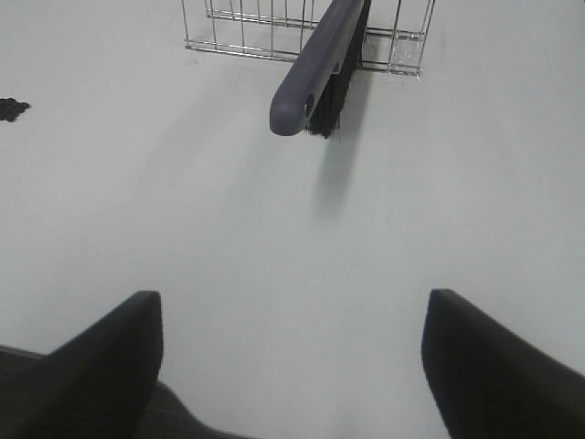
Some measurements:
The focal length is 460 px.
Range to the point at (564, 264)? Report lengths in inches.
Roughly 15.7 inches.

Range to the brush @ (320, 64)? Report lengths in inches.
Roughly 14.2 inches.

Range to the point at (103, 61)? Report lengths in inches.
Roughly 22.3 inches.

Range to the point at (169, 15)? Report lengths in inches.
Roughly 25.1 inches.

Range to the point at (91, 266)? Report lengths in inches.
Roughly 15.3 inches.

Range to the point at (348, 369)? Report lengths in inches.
Roughly 13.3 inches.

